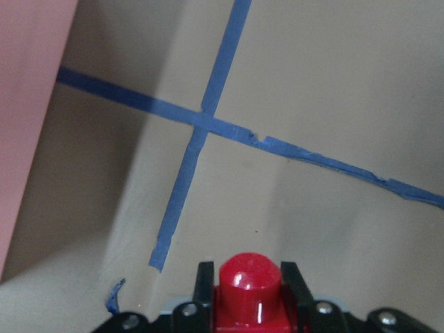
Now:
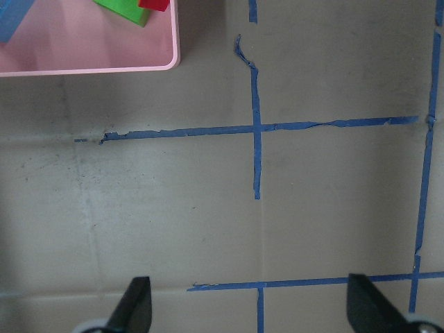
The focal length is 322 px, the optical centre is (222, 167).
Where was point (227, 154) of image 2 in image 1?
out of view
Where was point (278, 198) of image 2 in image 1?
out of view
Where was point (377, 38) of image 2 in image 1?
out of view
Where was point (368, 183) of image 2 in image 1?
out of view
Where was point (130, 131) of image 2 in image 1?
out of view
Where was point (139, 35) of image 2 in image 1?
out of view
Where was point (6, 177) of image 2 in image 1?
out of view
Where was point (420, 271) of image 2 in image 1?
out of view
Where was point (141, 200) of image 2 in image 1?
out of view
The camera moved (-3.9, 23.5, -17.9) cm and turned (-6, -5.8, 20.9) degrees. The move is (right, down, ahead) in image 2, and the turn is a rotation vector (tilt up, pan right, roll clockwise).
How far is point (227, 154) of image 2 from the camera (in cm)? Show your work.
Match in image 1: out of view, so can't triangulate
Estimated depth ~ 44.5 cm
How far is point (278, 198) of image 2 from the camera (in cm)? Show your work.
Match in image 1: out of view, so can't triangulate
Estimated depth ~ 46.1 cm
